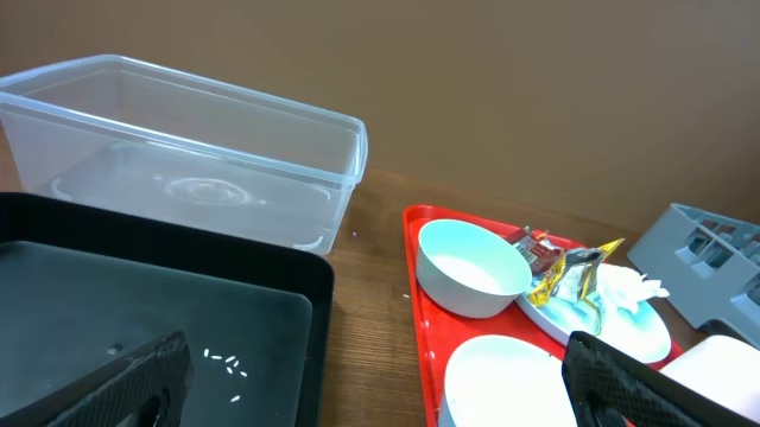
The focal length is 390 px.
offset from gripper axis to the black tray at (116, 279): Left: 20 centimetres, then down: 10 centimetres.
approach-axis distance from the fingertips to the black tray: 17 centimetres.
